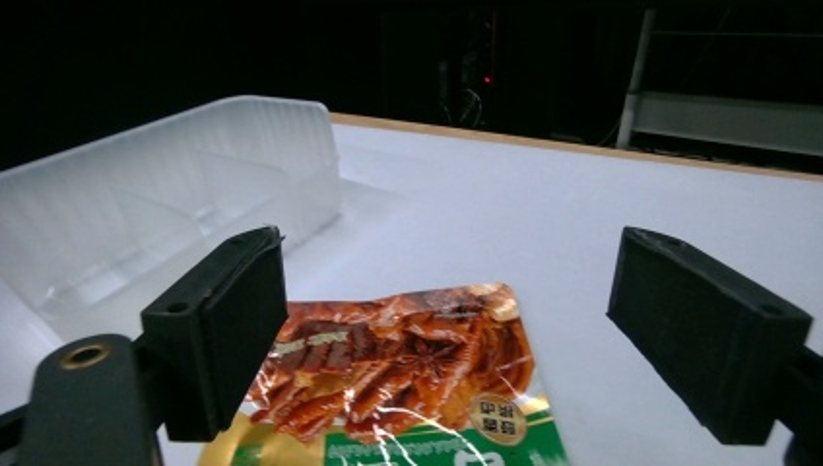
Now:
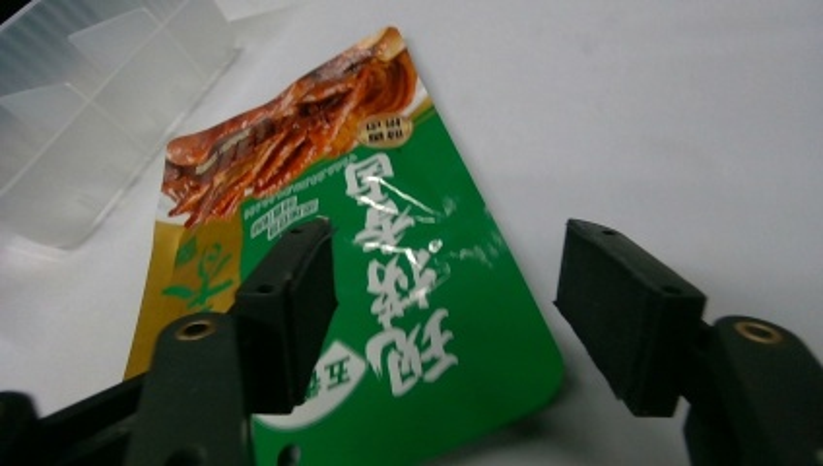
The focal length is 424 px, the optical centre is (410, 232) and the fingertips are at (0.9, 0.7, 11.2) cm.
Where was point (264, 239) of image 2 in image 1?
out of view
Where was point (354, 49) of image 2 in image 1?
[465, 290]
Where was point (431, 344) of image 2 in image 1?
out of view
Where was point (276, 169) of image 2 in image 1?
[376, 411]
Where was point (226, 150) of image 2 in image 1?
[316, 344]
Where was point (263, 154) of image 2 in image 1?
[360, 378]
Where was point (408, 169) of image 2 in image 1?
out of view
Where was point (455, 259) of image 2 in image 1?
out of view
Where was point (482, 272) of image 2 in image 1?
out of view
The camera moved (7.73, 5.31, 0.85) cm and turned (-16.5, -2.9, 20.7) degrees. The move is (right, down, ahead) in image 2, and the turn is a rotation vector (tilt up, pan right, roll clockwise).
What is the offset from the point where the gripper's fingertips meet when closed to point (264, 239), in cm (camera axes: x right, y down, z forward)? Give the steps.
Same point in image 1: out of view, so can't triangulate
Estimated depth ≈ 17.8 cm
Right of the camera = (x − centre x) × depth ÷ focal length = (264 − 410) × 17.8 ÷ 424 = -6.1 cm
Down from the camera = (y − centre y) × depth ÷ focal length = (239 − 232) × 17.8 ÷ 424 = 0.3 cm
From the fingertips = (right, down, depth) − fingertips = (-6.1, 0.3, 17.8) − (0.9, 0.7, 11.2) = (-7.0, -0.4, 6.6) cm
Between the fingers? no
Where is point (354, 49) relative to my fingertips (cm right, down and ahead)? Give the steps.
Same point in image 1: (465, 290)
Lens distortion: small
With the camera's turn undone = (465, 290) rotated by (16.5, 2.9, -20.7) degrees = (482, 142)
Shift in x = 482 − 354 = 128 px
Pixels from centre = 482 − 410 = 72 px
Depth = (focal length × move right − pixels from centre × move ahead) ÷ shift = (424 × 7.73 − 72 × 0.85) ÷ 128 = (3277.52 − 61.2) ÷ 128 = 3216.32 ÷ 128 = 25.1 cm
Right of the camera = (x − centre x) × depth ÷ focal length = (354 − 410) × 25.1 ÷ 424 = -3.3 cm
Down from the camera = (y − centre y) × depth ÷ focal length = (49 − 232) × 25.1 ÷ 424 = -10.8 cm
From the fingertips = (right, down, depth) − fingertips = (-3.3, -10.8, 25.1) − (0.9, 0.7, 11.2) = (-4.2, -11.5, 13.9) cm
Between the fingers? no
